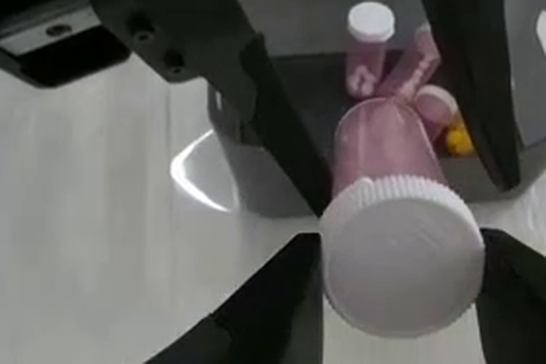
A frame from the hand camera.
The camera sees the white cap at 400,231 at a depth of 9.2 cm.
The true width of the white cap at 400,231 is 2.4 cm.
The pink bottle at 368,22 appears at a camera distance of 35.2 cm.
